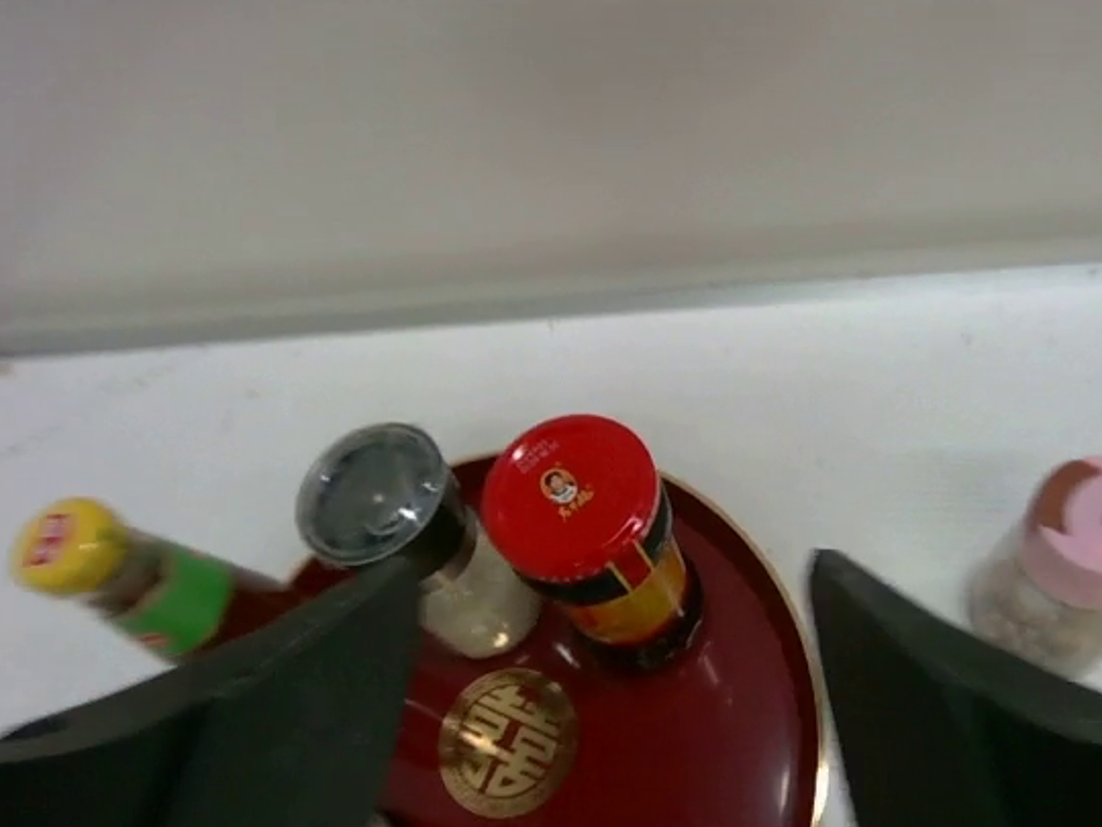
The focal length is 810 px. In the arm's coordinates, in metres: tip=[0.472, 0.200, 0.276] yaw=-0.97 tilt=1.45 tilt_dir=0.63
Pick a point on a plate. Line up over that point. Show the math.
Plate: pixel (747, 770)
Going straight down, the gripper lands at: (754, 810)
Offset right in the picture ≈ -0.002 m
Offset up in the picture ≈ 0.017 m
Picture right, in the arm's axes = (cos(yaw), sin(yaw)) = (cos(-0.97), sin(-0.97)) = (0.565, -0.825)
Picture up, in the arm's axes = (-sin(yaw), cos(yaw)) = (0.825, 0.565)
Move = offset right × picture right + offset up × picture up = -0.002 × (0.565, -0.825) + 0.017 × (0.825, 0.565) = (0.013, 0.011) m
New position = tip + move = (0.472, 0.200) + (0.013, 0.011) = (0.485, 0.211) m
Distance to move = √(0.013² + 0.011²) = 0.017 m
Lined up already (within 0.02 m)? 0.017 < 0.02, so yes
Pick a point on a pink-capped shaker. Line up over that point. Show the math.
Pink-capped shaker: pixel (1074, 554)
Going straight down, the gripper lands at: (754, 810)
Offset right in the picture ≈ 0.126 m
Offset up in the picture ≈ 0.058 m
Picture right, in the arm's axes = (cos(yaw), sin(yaw)) = (cos(-0.97), sin(-0.97)) = (0.565, -0.825)
Picture up, in the arm's axes = (-sin(yaw), cos(yaw)) = (0.825, 0.565)
Move = offset right × picture right + offset up × picture up = 0.126 × (0.565, -0.825) + 0.058 × (0.825, 0.565) = (0.119, -0.071) m
New position = tip + move = (0.472, 0.200) + (0.119, -0.071) = (0.591, 0.129) m
Distance to move = √(0.119² + (-0.071)²) = 0.139 m
Lined up already (within 0.02 m)? 0.139 ≥ 0.02, so no
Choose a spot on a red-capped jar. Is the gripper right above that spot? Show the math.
Red-capped jar: pixel (578, 511)
Going straight down, the gripper lands at: (754, 810)
Offset right in the picture ≈ -0.041 m
Offset up in the picture ≈ 0.078 m
Picture right, in the arm's axes = (cos(yaw), sin(yaw)) = (cos(-0.97), sin(-0.97)) = (0.565, -0.825)
Picture up, in the arm's axes = (-sin(yaw), cos(yaw)) = (0.825, 0.565)
Move = offset right × picture right + offset up × picture up = -0.041 × (0.565, -0.825) + 0.078 × (0.825, 0.565) = (0.041, 0.078) m
New position = tip + move = (0.472, 0.200) + (0.041, 0.078) = (0.513, 0.278) m
Distance to move = √(0.041² + 0.078²) = 0.088 m
Lined up (within 0.02 m)? 0.088 ≥ 0.02, so no
